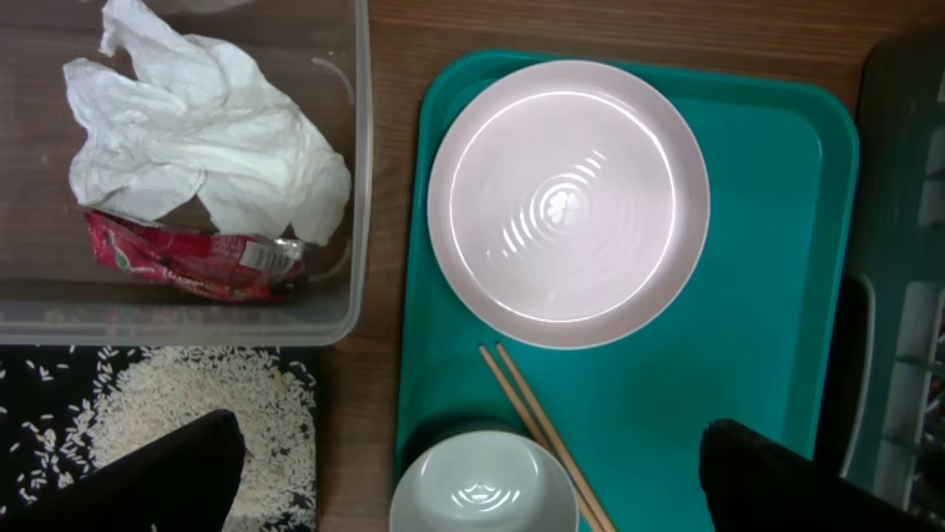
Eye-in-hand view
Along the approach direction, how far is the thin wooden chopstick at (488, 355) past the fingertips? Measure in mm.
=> about 204 millimeters
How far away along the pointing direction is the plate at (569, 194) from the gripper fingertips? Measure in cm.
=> about 24.6 centimeters
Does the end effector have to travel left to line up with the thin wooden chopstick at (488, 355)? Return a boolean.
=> false
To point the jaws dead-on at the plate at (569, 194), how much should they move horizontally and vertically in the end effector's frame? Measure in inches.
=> right by 2.6 inches, down by 1.1 inches
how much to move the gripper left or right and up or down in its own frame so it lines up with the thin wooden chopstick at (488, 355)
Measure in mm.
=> right by 10 millimeters, down by 130 millimeters
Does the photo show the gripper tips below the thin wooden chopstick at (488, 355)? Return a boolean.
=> true
